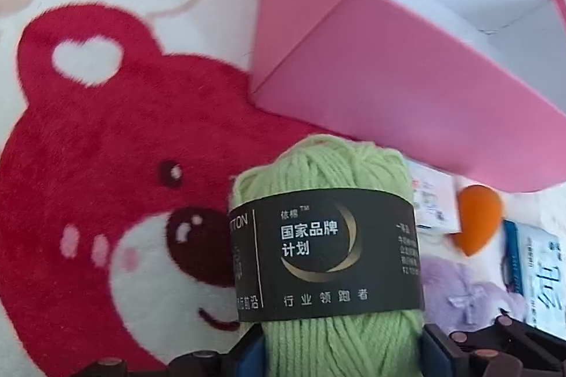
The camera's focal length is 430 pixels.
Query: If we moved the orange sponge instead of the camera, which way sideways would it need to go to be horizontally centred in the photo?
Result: Left.
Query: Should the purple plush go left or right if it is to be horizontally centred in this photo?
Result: Left.
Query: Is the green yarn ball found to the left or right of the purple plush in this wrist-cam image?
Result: Left.
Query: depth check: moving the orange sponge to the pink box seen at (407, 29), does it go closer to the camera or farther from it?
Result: Closer.
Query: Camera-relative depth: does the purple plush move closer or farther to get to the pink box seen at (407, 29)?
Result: Closer.
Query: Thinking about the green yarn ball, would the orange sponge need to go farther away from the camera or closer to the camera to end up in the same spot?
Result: Closer.
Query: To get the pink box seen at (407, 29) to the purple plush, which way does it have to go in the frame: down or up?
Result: Down.
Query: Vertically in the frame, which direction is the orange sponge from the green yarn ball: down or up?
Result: Up.
